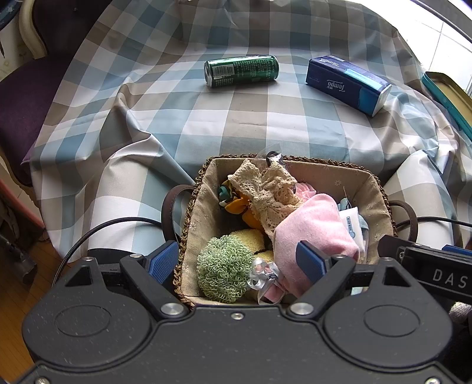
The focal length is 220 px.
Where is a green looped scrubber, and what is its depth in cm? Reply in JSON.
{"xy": [225, 261], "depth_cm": 19.3}
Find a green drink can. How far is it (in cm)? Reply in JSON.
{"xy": [248, 69], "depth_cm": 37.7}
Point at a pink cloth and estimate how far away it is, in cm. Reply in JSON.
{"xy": [317, 223], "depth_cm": 18.0}
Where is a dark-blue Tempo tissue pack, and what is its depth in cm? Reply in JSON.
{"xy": [359, 88], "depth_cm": 32.8}
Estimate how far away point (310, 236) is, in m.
0.18
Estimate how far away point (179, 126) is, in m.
0.33
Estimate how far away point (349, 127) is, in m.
0.33
